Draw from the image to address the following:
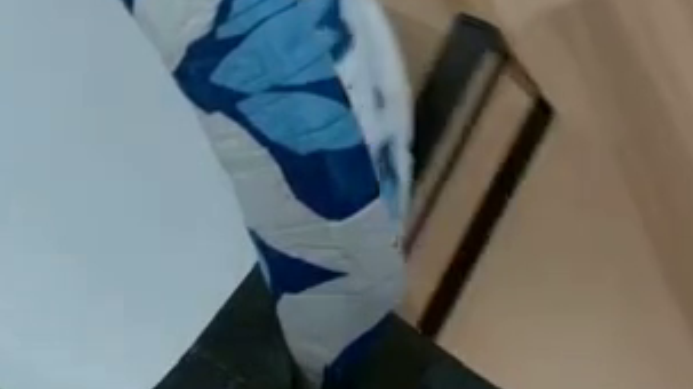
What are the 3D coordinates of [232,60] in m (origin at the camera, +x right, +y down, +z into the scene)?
(-0.011, -0.013, 0.069)

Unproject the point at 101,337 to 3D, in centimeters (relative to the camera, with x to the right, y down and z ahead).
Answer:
(-5.3, 3.1, 15.6)

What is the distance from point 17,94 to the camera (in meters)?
0.14

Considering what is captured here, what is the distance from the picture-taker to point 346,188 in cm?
7.3

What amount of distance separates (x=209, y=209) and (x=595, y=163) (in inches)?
10.22

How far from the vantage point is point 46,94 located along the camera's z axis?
0.458 ft

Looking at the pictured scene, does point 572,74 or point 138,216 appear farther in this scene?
point 572,74

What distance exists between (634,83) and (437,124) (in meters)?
0.19

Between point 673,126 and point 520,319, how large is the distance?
107mm

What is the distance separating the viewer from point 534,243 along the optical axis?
1.185 feet

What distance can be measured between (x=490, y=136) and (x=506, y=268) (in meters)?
0.06

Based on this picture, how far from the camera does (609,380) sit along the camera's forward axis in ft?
1.15

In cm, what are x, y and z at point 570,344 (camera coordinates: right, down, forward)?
(9.8, 6.6, 35.6)

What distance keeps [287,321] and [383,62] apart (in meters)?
0.11

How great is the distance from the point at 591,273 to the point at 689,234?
0.139 ft

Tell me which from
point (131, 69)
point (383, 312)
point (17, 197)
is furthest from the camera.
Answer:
point (17, 197)

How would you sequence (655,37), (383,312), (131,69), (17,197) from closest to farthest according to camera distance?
(383,312)
(131,69)
(17,197)
(655,37)

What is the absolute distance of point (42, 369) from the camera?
0.533 ft

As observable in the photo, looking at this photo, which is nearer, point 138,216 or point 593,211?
point 138,216

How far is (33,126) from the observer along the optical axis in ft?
0.47

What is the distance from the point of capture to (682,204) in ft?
1.13

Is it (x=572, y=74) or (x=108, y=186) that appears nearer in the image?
(x=108, y=186)

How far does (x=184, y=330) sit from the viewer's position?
0.14m
